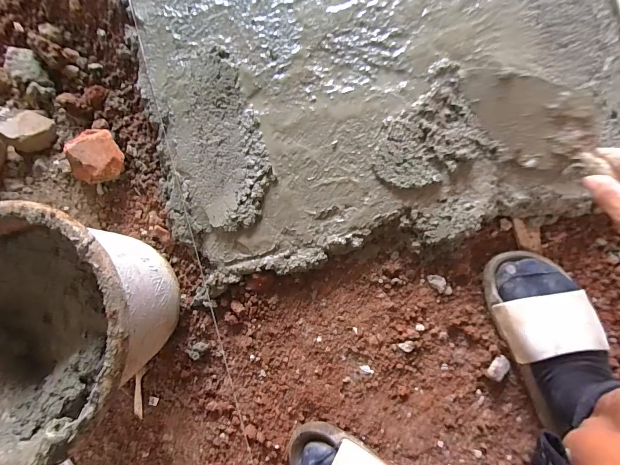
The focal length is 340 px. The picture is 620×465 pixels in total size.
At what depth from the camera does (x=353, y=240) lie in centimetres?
47.2

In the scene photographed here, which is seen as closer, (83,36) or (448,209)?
(448,209)

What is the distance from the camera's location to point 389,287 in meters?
0.503

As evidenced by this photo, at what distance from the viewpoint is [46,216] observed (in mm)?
323

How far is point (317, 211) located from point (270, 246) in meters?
0.083

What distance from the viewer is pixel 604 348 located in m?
0.417

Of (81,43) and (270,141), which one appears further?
(81,43)

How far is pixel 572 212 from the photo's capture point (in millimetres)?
453

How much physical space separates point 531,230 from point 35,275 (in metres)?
0.651

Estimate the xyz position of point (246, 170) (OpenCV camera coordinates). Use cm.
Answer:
(-9.0, -8.6, 47.4)

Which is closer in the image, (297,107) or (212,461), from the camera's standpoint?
(297,107)

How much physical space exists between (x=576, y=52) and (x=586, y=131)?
0.409 ft

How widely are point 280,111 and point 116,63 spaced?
0.297 m

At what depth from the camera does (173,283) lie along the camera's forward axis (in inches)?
19.47

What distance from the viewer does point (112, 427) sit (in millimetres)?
544

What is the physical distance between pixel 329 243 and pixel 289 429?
0.949 ft

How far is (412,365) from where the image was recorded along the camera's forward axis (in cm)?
50.0

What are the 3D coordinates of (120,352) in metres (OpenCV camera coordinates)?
(-0.185, 0.117, 0.325)

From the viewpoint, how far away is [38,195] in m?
0.532

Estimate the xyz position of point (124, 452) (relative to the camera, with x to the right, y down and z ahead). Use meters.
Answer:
(-0.300, 0.355, 0.536)

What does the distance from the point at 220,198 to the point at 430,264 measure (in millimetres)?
316
